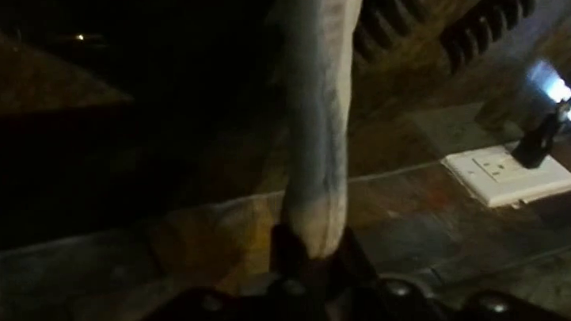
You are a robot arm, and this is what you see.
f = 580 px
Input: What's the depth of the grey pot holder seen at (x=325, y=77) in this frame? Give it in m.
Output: ~0.151 metres
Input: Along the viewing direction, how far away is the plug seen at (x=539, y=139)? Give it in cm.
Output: ~57.9 centimetres
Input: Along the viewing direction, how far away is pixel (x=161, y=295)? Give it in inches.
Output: ~14.5 inches
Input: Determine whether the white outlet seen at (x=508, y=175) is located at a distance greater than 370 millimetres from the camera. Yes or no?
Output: yes
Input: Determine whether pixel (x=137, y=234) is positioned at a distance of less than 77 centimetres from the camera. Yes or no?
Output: yes
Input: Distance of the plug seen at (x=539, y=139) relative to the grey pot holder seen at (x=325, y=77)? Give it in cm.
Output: ~48.2 centimetres
